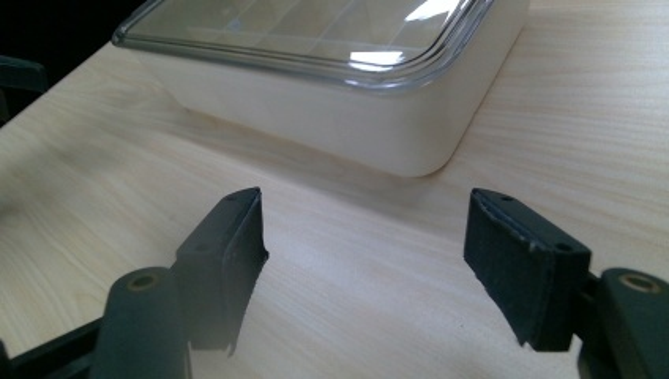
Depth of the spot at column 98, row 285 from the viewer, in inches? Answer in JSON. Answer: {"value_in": 9.5}
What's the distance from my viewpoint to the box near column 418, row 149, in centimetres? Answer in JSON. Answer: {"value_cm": 18.6}
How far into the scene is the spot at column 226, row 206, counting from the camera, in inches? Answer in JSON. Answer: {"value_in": 3.5}
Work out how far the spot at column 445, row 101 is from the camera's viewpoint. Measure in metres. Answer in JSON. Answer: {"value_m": 0.166}
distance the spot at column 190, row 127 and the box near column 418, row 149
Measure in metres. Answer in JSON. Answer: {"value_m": 0.229}
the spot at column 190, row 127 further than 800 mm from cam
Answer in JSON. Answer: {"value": false}
